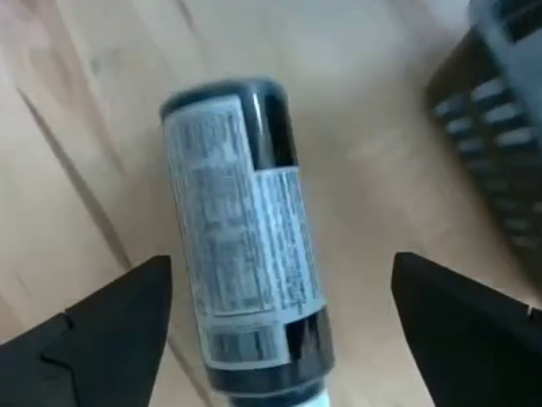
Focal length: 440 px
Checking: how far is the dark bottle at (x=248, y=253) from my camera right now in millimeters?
103
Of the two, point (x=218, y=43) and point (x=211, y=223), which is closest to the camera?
point (x=211, y=223)
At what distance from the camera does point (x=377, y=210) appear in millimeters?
148
